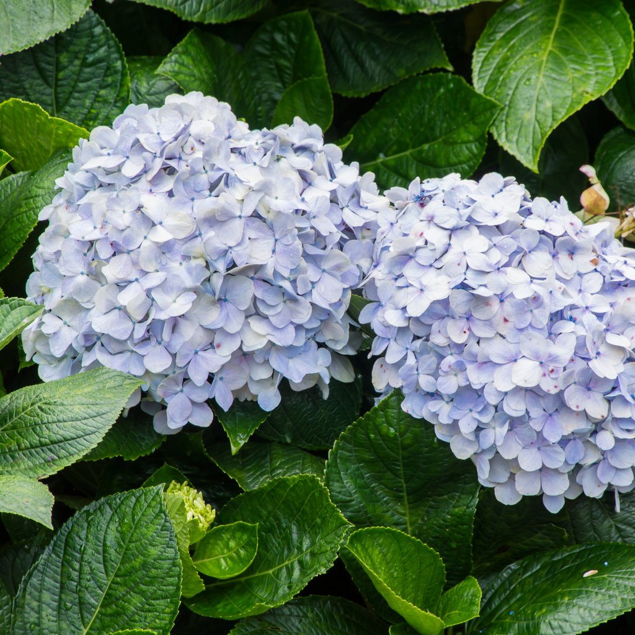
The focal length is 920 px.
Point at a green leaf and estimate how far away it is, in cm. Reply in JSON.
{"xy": [405, 482], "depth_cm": 46.1}
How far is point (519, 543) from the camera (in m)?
0.48
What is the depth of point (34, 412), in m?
0.41
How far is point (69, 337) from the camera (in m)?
0.44
